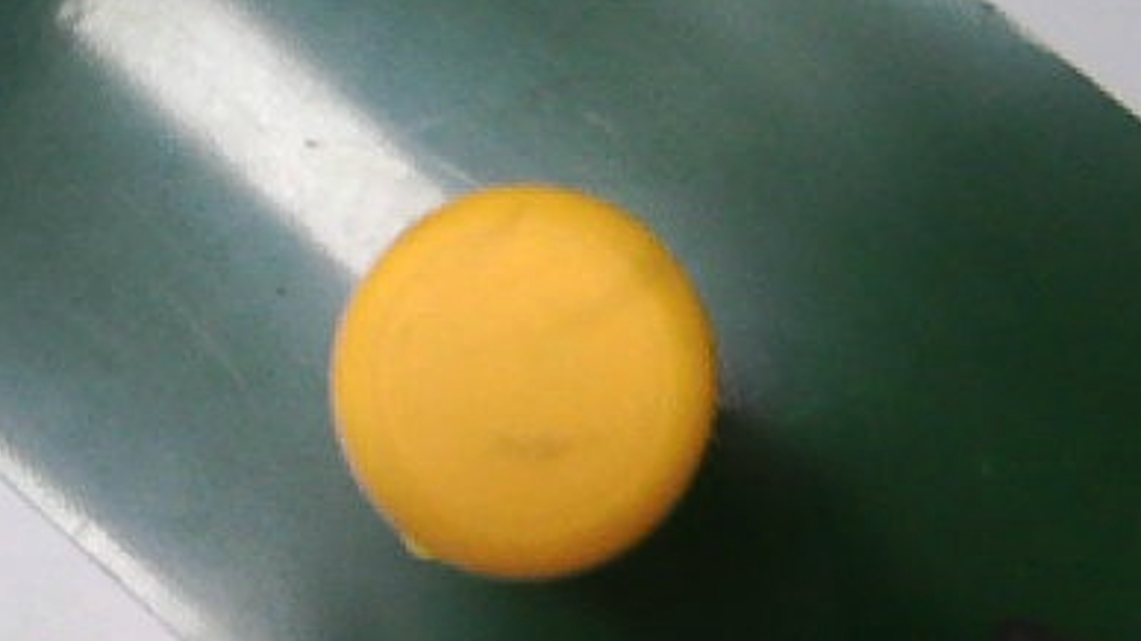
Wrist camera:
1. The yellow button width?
3.5 centimetres
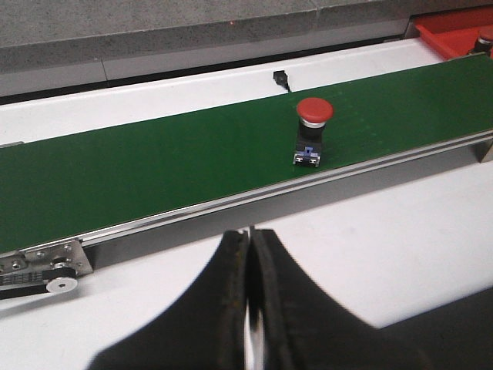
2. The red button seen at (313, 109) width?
3.8 centimetres
